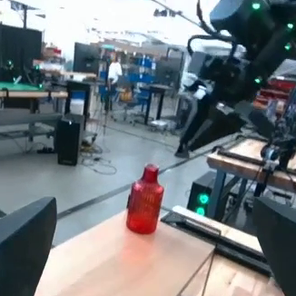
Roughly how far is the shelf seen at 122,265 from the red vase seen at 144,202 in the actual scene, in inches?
4.8 in.
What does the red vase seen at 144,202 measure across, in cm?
5.9 cm.
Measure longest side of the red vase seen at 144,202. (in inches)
5.2 in.
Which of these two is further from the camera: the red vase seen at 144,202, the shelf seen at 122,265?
The red vase.
